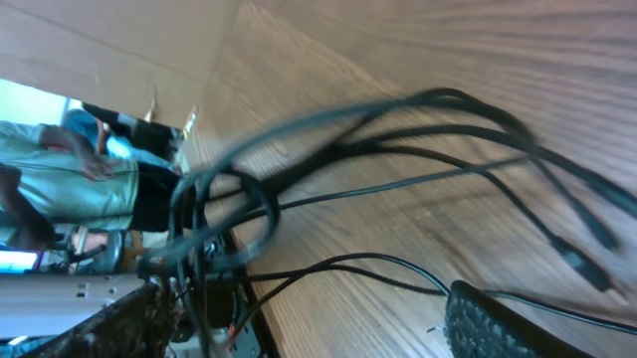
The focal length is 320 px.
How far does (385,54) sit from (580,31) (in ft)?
0.628

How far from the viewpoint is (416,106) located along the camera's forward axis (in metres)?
0.340

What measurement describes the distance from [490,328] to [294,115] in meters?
0.468

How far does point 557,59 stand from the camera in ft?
0.817

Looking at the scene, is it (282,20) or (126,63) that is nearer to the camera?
(282,20)

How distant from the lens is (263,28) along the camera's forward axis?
0.662 metres

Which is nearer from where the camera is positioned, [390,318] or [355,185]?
[390,318]

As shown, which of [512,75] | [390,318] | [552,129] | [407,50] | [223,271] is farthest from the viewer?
[223,271]

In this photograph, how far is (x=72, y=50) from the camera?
2.257ft

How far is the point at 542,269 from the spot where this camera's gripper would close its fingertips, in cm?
21.6

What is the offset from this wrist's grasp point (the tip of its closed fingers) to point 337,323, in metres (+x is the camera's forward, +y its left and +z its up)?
(0.272, -0.026, -0.132)

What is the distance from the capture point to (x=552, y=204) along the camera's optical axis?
23.4cm

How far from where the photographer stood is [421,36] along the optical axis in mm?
352

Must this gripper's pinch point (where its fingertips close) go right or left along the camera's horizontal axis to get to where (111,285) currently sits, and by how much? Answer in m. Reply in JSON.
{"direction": "left", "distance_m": 0.231}

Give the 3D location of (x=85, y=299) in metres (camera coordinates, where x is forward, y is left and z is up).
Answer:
(0.339, 0.244, -0.130)

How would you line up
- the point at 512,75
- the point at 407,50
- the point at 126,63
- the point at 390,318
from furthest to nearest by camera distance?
the point at 126,63 → the point at 407,50 → the point at 390,318 → the point at 512,75

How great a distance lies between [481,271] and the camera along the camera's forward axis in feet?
0.861

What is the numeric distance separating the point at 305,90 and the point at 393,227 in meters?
0.270

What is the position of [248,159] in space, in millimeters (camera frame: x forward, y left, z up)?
(605, 126, 33)

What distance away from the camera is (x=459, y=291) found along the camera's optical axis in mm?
85

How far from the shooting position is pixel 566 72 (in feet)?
0.797

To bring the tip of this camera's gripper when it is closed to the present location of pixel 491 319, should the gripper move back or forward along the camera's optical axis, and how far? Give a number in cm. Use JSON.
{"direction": "back", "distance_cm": 2.5}

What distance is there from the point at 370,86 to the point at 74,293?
1.319 ft

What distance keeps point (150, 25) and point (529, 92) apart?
2.552ft

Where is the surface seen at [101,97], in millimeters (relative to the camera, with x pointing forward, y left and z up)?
(766, 513, 190)

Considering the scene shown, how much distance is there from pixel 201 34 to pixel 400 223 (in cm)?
71.5
